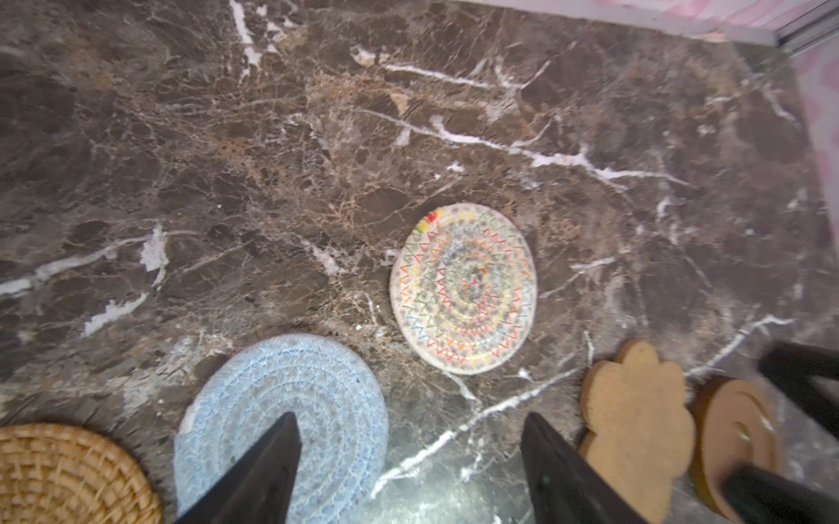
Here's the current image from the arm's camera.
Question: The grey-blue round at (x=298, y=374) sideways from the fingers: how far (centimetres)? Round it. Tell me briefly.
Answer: From here, 6 cm to the left.

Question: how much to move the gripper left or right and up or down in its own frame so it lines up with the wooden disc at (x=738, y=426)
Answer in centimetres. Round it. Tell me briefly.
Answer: Go 29 cm to the right and 15 cm down.

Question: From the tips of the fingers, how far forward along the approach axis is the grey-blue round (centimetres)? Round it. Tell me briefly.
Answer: Estimated 6 cm.

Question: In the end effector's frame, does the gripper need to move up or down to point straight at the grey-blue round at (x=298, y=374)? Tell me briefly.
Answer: It's down.

